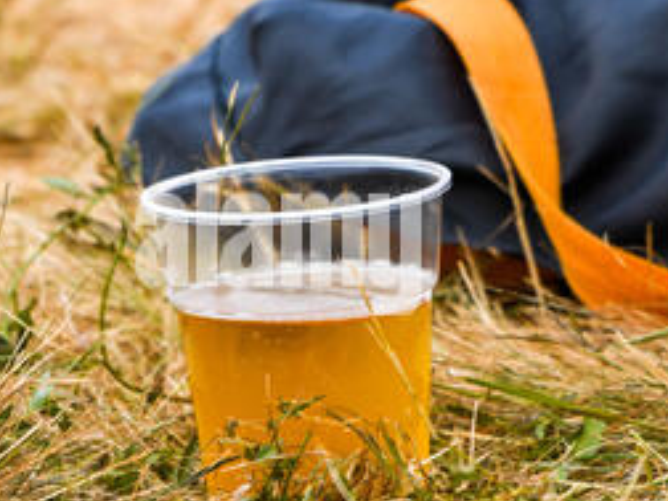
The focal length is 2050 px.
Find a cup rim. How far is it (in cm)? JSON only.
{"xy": [300, 165], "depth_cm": 57.5}
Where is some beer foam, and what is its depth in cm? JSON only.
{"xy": [308, 292], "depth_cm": 52.7}
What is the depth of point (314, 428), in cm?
52.6
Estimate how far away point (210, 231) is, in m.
0.53
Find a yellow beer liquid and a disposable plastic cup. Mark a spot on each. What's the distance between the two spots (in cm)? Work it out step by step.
Yellow beer liquid: pixel (306, 367), depth ≈ 51.9 cm
Disposable plastic cup: pixel (303, 308), depth ≈ 52.0 cm
Gap across the image ≈ 1.5 cm
Depth gap = 52.0 − 51.9 = 0.1 cm
Distance = √(gap across the image² + depth gap²) = √(1.5² + 0.1²) = 1.5 cm
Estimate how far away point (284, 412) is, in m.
0.52
